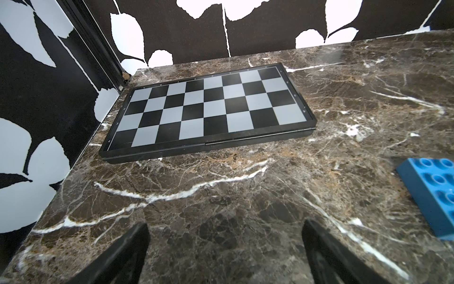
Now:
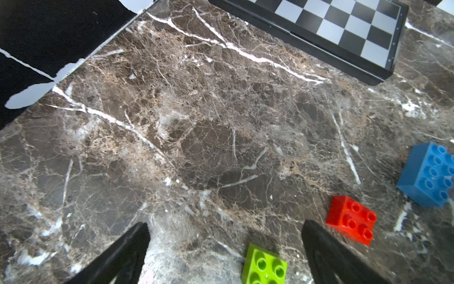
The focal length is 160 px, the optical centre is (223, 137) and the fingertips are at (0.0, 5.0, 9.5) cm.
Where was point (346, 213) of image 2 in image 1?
out of view
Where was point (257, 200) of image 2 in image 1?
out of view
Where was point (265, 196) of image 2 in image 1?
out of view
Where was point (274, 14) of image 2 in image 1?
[180, 140]
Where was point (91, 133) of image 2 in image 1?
out of view
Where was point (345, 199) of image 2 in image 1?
out of view
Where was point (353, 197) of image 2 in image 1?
out of view
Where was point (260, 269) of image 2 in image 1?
out of view
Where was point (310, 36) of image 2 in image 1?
[225, 136]
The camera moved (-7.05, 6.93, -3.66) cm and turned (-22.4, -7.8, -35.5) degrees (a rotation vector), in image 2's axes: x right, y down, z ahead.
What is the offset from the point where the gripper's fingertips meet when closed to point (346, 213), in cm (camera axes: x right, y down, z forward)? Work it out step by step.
Same point in image 1: out of view, so can't triangulate
Estimated depth ≈ 15.9 cm
Right of the camera ≈ 12.4 cm
Down from the camera ≈ 7.1 cm
From the fingertips = (right, down, depth) - fingertips = (12.4, 7.1, 15.9) - (0.0, 5.0, 9.5) = (12.4, 2.1, 6.4) cm
Would closing now pinch that exact spot? no
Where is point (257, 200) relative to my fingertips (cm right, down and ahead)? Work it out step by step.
Same point in image 1: out of view, so can't triangulate
Estimated depth ≈ 17.5 cm
Right of the camera ≈ 3.8 cm
Down from the camera ≈ 6.4 cm
From the fingertips = (right, down, depth) - fingertips = (3.8, 6.4, 17.5) - (0.0, 5.0, 9.5) = (3.8, 1.4, 8.0) cm
Would closing now pinch that exact spot? no
